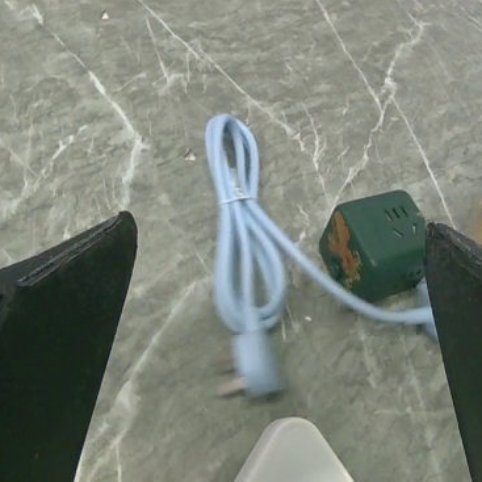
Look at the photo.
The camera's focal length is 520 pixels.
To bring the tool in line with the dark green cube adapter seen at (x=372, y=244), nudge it right.
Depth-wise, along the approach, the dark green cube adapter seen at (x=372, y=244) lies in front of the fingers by 3.5 in.
